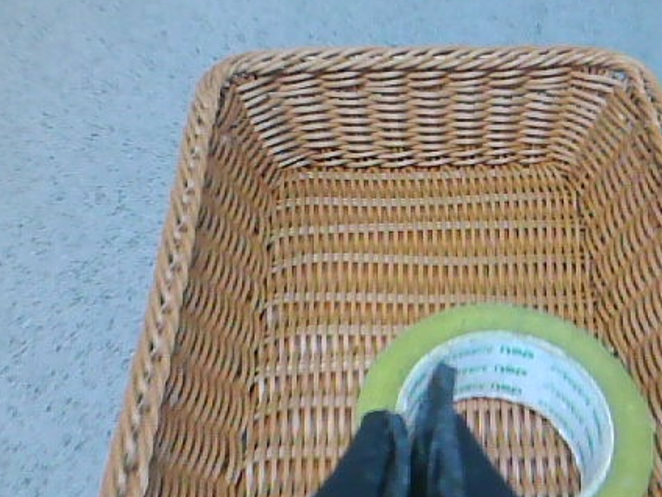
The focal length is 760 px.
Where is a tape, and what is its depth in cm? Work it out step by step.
Location: (511, 352)
Edge pixels: (405, 330), (647, 486)
Size in pixels = √((647 − 405)² + (486 − 330)²) = 288 px
Real size ≈ 10.7 cm
Distance from the camera = focal length × real size ÷ size in pixels = 760 × 10.7 ÷ 288 = 28.2 cm
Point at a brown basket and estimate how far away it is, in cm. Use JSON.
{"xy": [363, 191], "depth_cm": 43.0}
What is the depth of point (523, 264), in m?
0.399
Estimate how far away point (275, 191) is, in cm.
42.6
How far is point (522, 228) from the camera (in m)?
0.412
